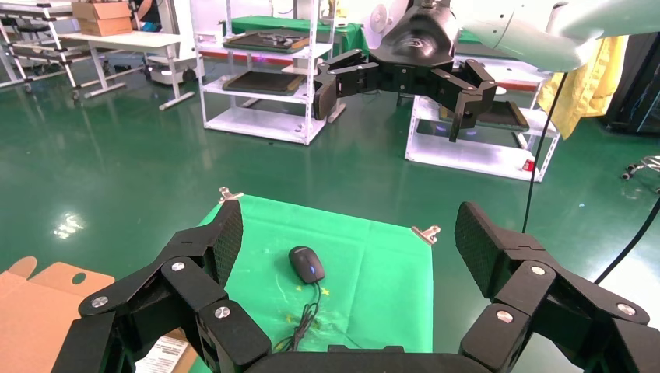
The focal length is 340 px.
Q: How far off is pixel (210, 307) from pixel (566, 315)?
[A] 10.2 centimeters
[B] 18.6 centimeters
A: A
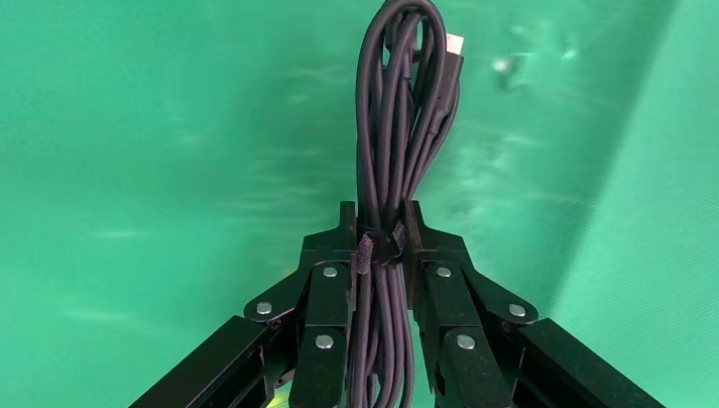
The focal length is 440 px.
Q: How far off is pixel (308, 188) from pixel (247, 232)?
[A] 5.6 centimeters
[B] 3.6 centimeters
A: B
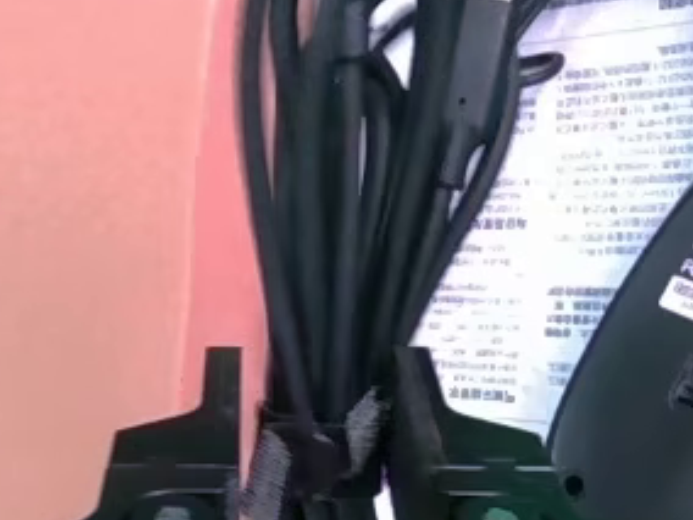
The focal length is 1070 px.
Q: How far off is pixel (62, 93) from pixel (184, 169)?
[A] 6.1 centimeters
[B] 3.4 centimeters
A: A
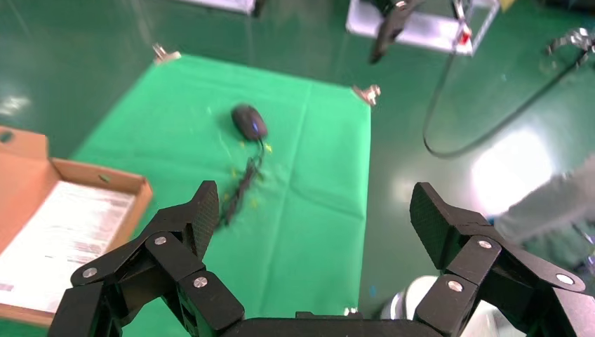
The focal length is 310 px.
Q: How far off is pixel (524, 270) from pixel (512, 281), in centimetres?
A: 0.5 centimeters
